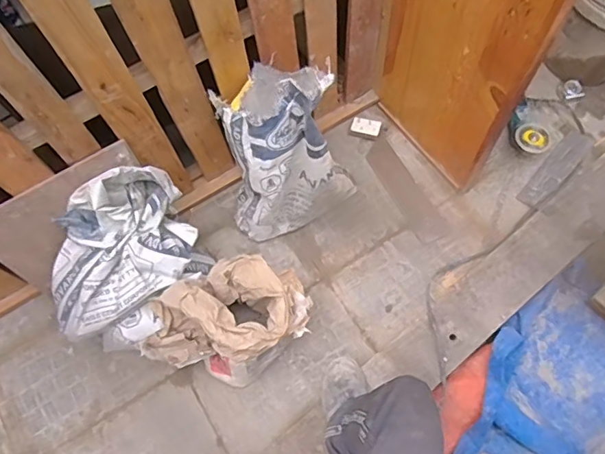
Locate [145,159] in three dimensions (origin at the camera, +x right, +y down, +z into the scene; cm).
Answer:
(-38.3, -16.5, 126.1)

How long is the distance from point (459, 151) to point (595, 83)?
0.589 meters

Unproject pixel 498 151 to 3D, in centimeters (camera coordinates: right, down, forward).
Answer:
(58.3, -22.6, 154.0)

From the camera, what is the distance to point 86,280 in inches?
47.06

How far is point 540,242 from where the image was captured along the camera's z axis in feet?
4.439

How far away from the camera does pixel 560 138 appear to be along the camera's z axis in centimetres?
155.7

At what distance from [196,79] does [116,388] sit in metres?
0.808

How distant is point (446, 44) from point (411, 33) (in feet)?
0.418

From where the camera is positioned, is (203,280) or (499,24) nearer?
(499,24)

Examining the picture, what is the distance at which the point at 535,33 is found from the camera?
3.161 feet

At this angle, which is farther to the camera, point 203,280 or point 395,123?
point 395,123

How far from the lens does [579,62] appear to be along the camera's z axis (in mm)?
1564

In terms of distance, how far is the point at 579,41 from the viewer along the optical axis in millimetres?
1498

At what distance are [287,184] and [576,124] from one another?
3.117 feet

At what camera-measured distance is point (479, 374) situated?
1.246 metres

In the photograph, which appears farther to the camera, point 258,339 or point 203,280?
point 203,280

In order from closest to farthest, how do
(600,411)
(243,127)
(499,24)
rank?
(499,24) < (243,127) < (600,411)

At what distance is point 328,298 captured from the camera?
1408 millimetres

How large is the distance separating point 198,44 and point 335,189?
478 millimetres

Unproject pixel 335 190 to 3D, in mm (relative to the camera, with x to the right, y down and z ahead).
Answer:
(84, -93, 1330)

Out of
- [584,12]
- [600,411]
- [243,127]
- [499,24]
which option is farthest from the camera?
[584,12]

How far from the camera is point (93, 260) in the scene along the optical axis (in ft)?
3.950

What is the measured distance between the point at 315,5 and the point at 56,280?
89.2 cm
